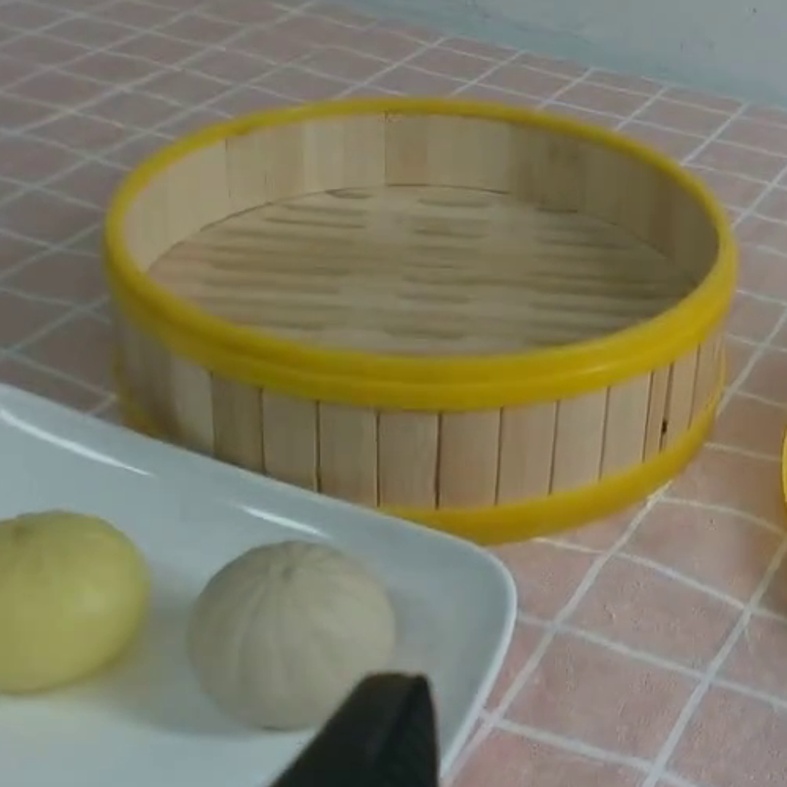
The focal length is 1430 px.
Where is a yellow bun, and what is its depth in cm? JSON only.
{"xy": [38, 585], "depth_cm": 36.8}
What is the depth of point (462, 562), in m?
0.41
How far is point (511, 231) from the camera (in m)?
0.59
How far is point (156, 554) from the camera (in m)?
0.43
